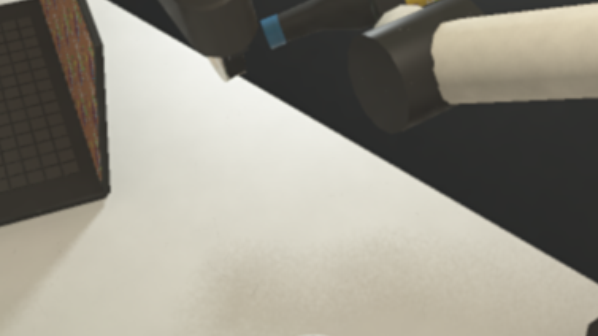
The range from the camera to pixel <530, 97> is 62.7 cm.
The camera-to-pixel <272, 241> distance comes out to 96.4 cm.
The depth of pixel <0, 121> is 104.2 cm.
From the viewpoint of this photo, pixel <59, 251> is 94.7 cm away.
